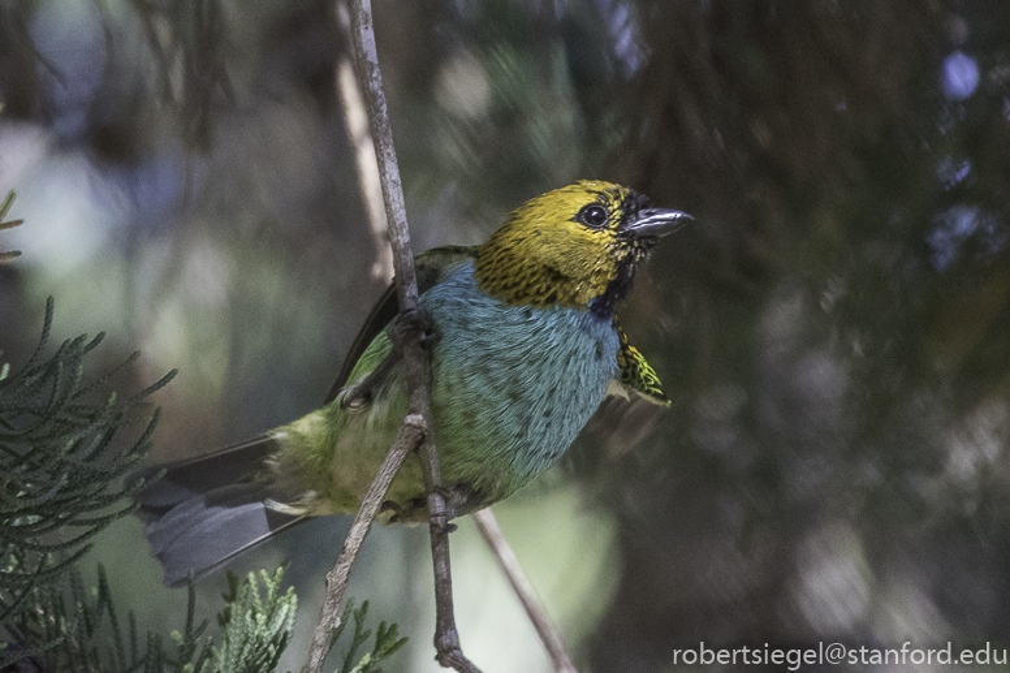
[INFO] the point at (551, 369) camera depth (centimeters): 19.6
[INFO] the perching bird at (480, 384) z distance from camera (centimeters): 19.5
[INFO] true distance the perching bird at (480, 384) to the point at (182, 549) (centimeters): 8.4
[INFO] estimated depth of the point at (182, 549) (centimeters): 22.7
[INFO] the point at (87, 189) camera depth (centimeters): 28.8
